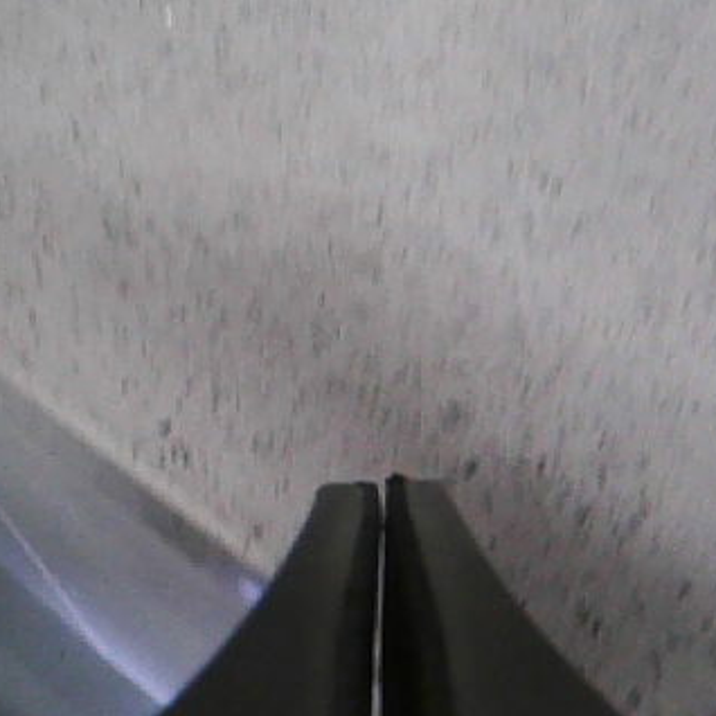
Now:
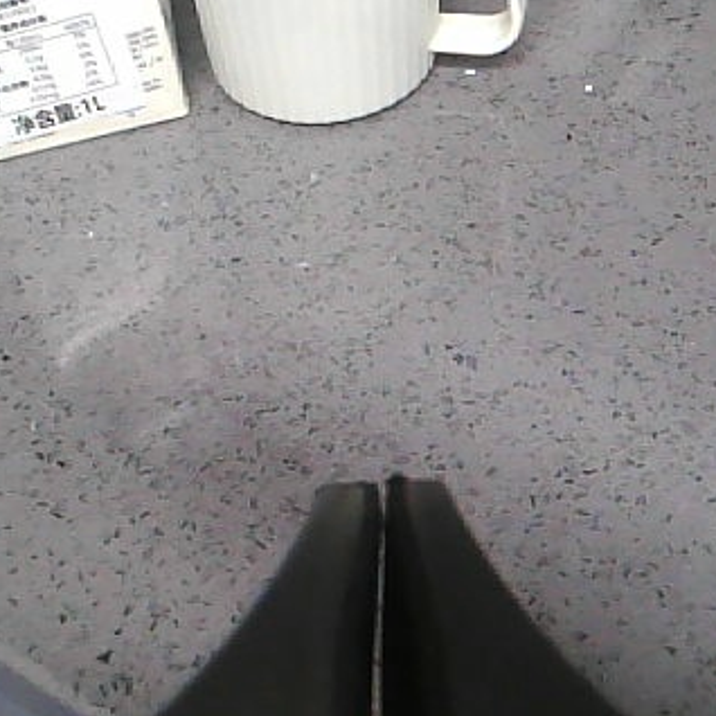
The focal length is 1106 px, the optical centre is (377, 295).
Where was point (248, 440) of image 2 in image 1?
[320, 238]
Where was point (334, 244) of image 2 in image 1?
[422, 51]
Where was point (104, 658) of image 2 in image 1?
[164, 430]
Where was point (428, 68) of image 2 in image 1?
out of view
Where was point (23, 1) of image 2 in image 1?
out of view
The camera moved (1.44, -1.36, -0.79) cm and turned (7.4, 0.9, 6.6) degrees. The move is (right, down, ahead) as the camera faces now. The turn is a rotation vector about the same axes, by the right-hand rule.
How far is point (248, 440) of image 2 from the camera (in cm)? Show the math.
Match in image 1: (320, 238)
Lens distortion: small
With the camera's turn undone = (320, 238) rotated by (-7.4, -0.9, -6.6) degrees = (304, 389)
Shift in x = 304 - 248 = 56 px
Pixels from centre = 304 - 377 = -73 px
Depth = (focal length * move right - pixels from centre * move ahead) / shift = (1106 * 1.44 - (-73) * (-0.79)) / 56 = (1592.64 - 57.67) / 56 = 1534.97 / 56 = 27.4 cm
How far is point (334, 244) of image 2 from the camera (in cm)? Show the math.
Match in image 1: (422, 51)
Lens distortion: small
With the camera's turn undone = (422, 51) rotated by (-7.4, -0.9, -6.6) degrees = (384, 195)
Shift in x = 384 - 334 = 50 px
Pixels from centre = 384 - 377 = 7 px
Depth = (focal length * move right - pixels from centre * move ahead) / shift = (1106 * 1.44 - 7 * (-0.79)) / 50 = (1592.64 - (-5.53)) / 50 = 1598.17 / 50 = 32.0 cm
